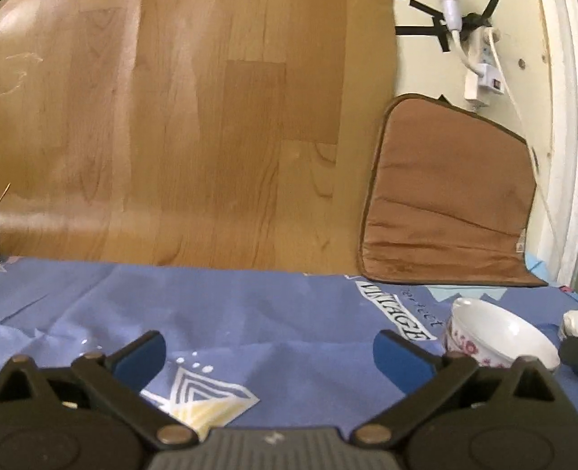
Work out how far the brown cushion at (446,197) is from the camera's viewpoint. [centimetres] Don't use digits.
Fifty-two centimetres
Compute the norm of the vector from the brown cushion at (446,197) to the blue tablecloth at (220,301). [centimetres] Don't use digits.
Forty centimetres
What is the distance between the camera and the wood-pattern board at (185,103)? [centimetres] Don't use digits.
Forty-six centimetres
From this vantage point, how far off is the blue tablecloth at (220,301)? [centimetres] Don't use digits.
Thirty-four centimetres
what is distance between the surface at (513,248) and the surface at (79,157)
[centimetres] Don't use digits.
Eighty centimetres
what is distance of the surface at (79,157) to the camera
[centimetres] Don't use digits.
Forty-six centimetres
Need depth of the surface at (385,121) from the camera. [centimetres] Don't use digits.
Forty-nine centimetres
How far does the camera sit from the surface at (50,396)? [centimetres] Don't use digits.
Six centimetres
